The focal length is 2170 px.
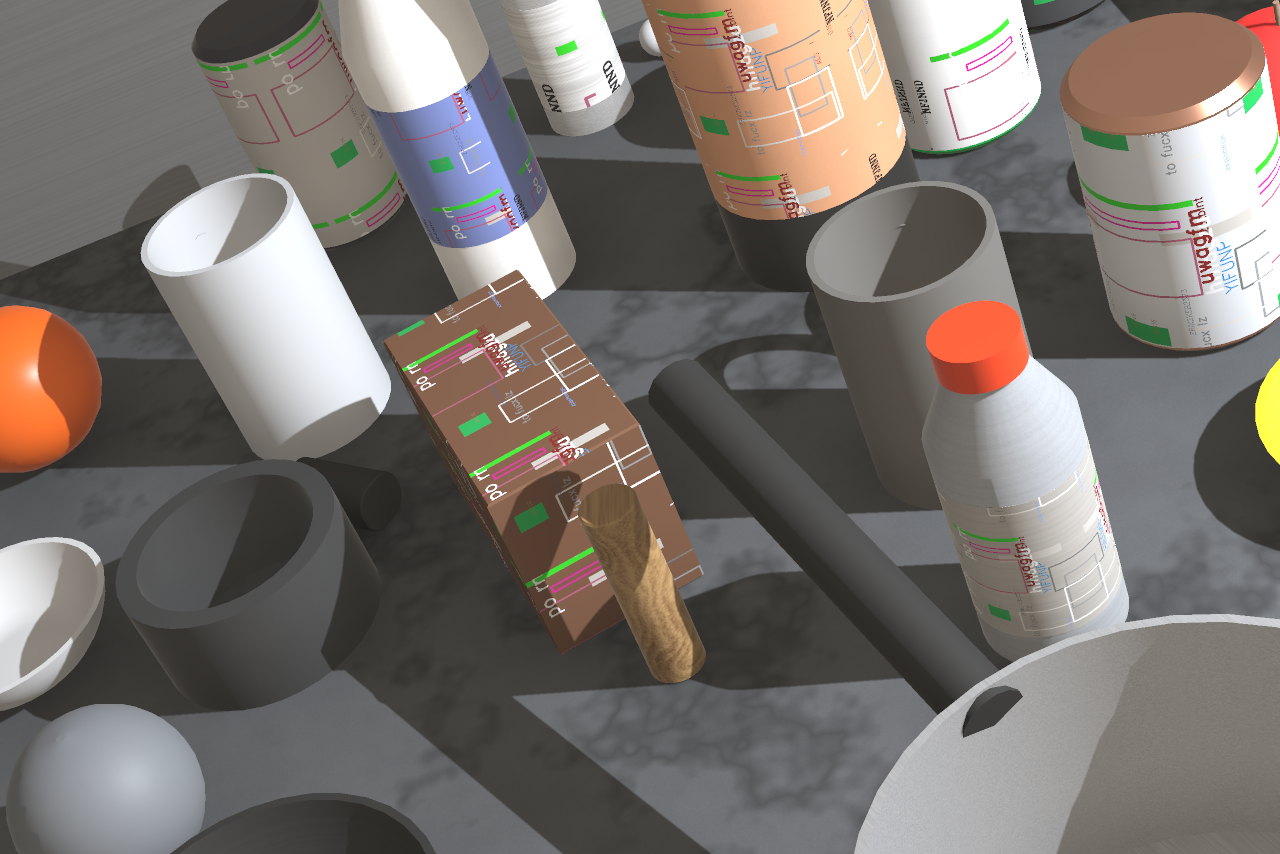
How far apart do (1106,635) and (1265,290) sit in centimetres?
25.2

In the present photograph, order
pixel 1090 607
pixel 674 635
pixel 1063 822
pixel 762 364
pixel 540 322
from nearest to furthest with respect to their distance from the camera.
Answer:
1. pixel 1063 822
2. pixel 1090 607
3. pixel 674 635
4. pixel 540 322
5. pixel 762 364

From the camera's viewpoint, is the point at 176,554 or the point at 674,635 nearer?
the point at 674,635

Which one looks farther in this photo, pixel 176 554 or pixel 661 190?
pixel 661 190

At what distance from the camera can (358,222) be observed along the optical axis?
3.559 ft

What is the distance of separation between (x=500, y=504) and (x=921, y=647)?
0.20 metres

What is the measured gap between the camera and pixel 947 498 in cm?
70.6

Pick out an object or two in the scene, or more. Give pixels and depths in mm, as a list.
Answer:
- box (534, 447): 790 mm
- mug (267, 316): 922 mm

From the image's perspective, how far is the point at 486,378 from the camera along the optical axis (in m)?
0.83

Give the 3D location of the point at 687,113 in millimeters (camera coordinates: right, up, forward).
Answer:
(20, 132, 912)

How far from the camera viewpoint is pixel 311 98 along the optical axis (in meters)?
1.04

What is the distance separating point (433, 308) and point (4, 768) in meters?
0.29

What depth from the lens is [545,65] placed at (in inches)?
42.52

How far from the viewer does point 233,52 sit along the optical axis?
1024 millimetres

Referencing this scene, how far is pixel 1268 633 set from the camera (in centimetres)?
59.9

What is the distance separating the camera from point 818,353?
2.981 ft

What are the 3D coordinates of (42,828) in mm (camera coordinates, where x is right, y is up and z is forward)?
(-208, -140, 756)

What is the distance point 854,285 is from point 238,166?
26.71 inches
